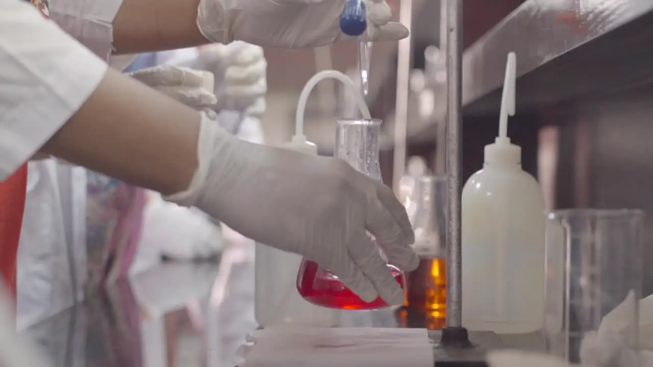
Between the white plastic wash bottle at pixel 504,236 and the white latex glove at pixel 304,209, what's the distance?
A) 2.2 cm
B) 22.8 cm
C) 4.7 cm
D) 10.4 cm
B
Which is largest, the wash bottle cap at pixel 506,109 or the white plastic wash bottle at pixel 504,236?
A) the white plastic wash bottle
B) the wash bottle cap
A
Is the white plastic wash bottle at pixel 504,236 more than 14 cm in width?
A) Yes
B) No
B
